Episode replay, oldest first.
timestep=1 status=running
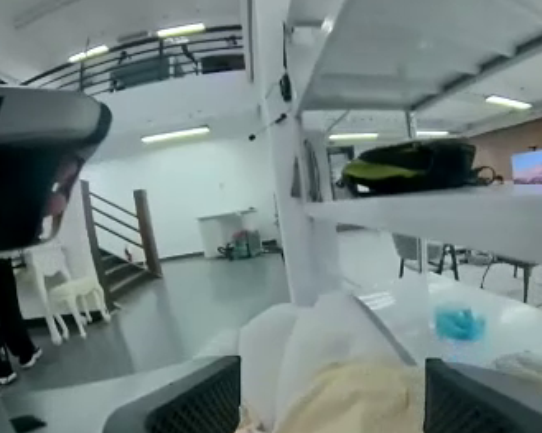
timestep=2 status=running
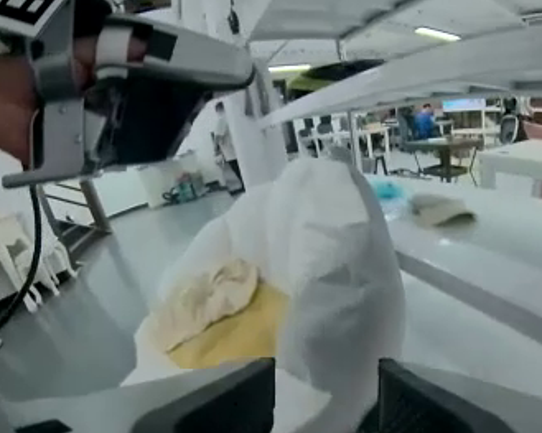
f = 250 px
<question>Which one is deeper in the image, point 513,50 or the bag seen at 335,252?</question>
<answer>The farther one is the bag seen at 335,252.</answer>
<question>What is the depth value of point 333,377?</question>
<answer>Roughly 26 cm from the viewpoint.</answer>
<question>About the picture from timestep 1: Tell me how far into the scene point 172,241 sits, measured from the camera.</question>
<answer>About 478 cm from the camera.</answer>
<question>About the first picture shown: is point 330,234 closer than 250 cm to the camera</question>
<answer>yes</answer>
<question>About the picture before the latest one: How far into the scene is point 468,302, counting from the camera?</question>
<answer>Depth: 65 cm.</answer>
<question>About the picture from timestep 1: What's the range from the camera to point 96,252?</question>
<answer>Somewhere near 225 cm.</answer>
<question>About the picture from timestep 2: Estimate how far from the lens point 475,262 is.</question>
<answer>Roughly 38 cm.</answer>
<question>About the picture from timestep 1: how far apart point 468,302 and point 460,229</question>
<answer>Just about 74 cm.</answer>
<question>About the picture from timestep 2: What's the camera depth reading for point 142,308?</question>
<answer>Around 143 cm.</answer>
